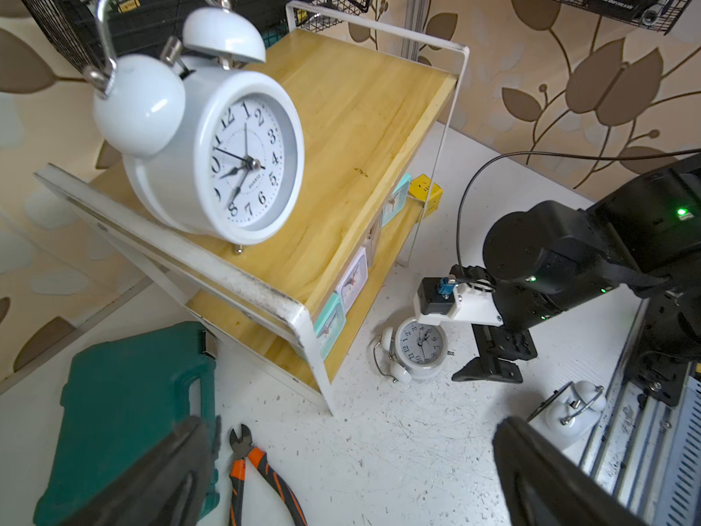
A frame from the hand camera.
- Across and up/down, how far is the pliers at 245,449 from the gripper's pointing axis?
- Left: 14.9 cm, then down: 30.9 cm
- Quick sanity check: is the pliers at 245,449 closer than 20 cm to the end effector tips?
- No
